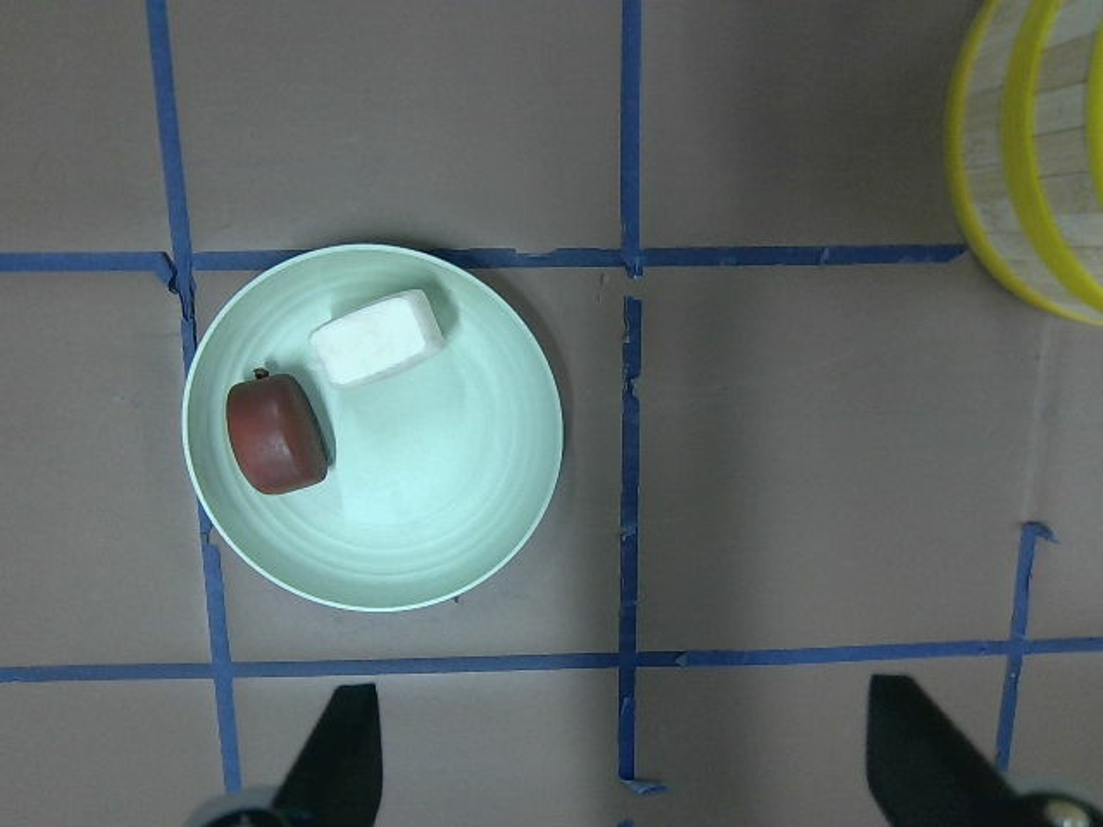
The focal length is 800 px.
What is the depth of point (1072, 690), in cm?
50.3
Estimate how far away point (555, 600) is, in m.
0.477
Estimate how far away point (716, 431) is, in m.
0.461
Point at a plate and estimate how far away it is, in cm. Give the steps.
Location: (445, 448)
Endpoints: (183, 428), (562, 428)
Size in pixels = 562 - 183 = 379 px
Physical size ~ 20.0 cm
Depth = focal length * physical size / size in pixels = 800 * 20.0 / 379 = 42.2 cm
